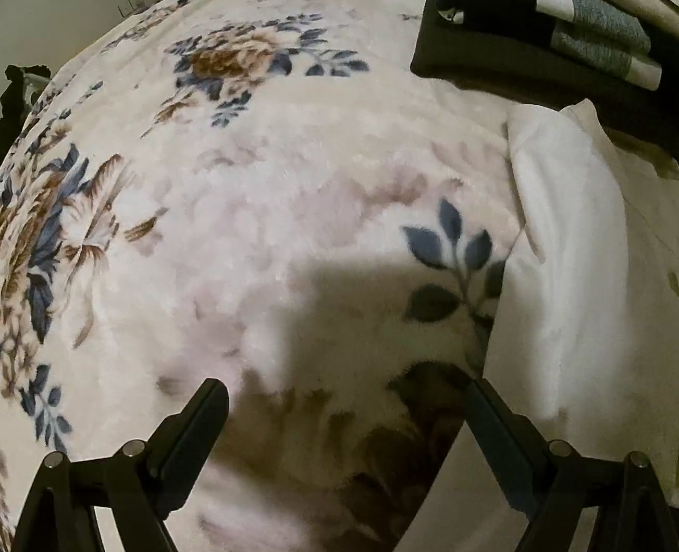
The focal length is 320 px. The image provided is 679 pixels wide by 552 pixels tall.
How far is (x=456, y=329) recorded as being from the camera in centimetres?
12.9

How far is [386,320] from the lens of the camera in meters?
0.13

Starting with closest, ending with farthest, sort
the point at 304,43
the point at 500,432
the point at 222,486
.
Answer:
the point at 500,432
the point at 222,486
the point at 304,43

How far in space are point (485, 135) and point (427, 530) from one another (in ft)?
0.69

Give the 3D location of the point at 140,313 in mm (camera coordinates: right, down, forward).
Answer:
(-100, 18, 139)

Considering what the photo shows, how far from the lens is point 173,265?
0.483 ft

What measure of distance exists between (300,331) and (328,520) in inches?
3.20

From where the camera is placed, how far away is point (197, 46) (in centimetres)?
23.9

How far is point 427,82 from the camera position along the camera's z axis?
0.619ft

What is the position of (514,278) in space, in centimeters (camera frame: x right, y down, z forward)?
(8.0, 0.1, 13.2)

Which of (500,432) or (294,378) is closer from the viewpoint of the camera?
(500,432)

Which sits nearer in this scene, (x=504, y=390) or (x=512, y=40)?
(x=504, y=390)

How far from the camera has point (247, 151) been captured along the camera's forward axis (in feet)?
0.56

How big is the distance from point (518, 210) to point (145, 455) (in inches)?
7.45

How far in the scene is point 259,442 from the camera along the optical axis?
0.12 m

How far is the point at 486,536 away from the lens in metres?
0.09

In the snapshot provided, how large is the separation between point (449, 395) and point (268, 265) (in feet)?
0.32

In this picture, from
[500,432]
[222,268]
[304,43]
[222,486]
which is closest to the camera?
[500,432]

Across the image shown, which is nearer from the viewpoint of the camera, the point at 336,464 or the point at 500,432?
the point at 500,432

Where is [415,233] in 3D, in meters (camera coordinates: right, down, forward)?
(0.035, -0.020, 0.146)

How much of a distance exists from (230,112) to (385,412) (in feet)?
0.66

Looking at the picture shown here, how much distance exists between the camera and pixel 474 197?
152 mm

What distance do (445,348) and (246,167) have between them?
0.452ft
